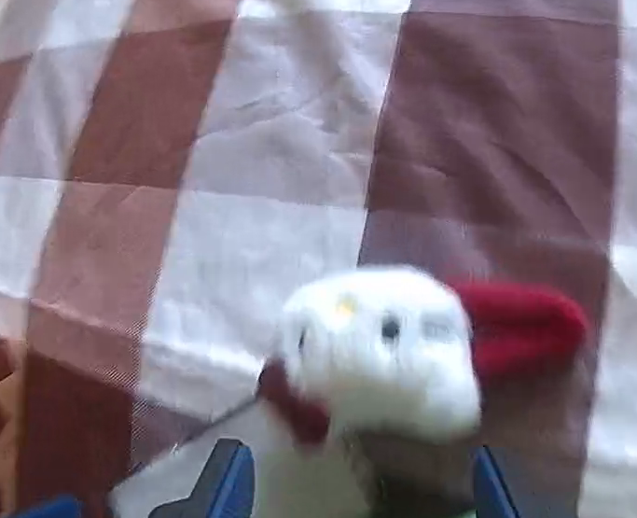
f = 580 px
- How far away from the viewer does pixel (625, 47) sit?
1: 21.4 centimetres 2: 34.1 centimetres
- 1: 21.4 centimetres
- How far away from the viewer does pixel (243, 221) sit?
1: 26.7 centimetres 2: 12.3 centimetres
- 1: 26.7 centimetres
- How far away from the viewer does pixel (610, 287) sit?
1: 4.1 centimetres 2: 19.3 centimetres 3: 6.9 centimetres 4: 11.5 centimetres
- 2: 19.3 centimetres
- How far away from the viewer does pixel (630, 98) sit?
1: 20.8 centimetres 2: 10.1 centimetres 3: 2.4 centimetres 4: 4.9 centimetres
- 1: 20.8 centimetres
